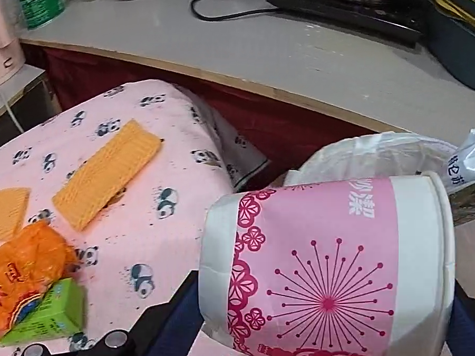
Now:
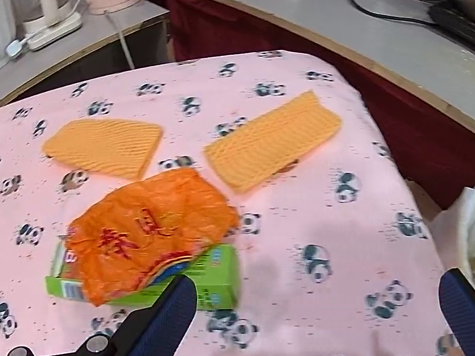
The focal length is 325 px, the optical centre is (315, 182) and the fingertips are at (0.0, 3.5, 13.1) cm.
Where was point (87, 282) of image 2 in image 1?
out of view
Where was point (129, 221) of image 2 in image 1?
[1, 276]
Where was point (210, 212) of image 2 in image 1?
[52, 254]
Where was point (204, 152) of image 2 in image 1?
[52, 202]
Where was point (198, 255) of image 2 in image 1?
[45, 292]
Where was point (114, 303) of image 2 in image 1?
[11, 344]
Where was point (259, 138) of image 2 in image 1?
[90, 178]
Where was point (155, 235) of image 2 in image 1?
[16, 282]
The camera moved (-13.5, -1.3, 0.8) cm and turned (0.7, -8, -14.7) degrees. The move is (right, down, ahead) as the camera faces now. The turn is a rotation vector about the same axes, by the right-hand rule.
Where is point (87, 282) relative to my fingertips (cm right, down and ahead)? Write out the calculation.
In image 1: out of view, so can't triangulate
Estimated depth ≈ 16.6 cm
Right of the camera ≈ -14.8 cm
Down from the camera ≈ 6.5 cm
Offset = (right, down, depth) - fingertips = (-14.8, 6.5, 16.6) - (0.0, 3.5, 13.1) = (-14.8, 3.0, 3.5) cm
Between the fingers? no
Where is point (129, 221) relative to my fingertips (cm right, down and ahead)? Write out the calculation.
In image 1: (1, 276)
Lens distortion: too large to triangulate
Estimated depth ≈ 21.1 cm
Right of the camera ≈ -13.7 cm
Down from the camera ≈ 2.9 cm
Offset = (right, down, depth) - fingertips = (-13.7, 2.9, 21.1) - (0.0, 3.5, 13.1) = (-13.7, -0.6, 8.0) cm
Between the fingers? no
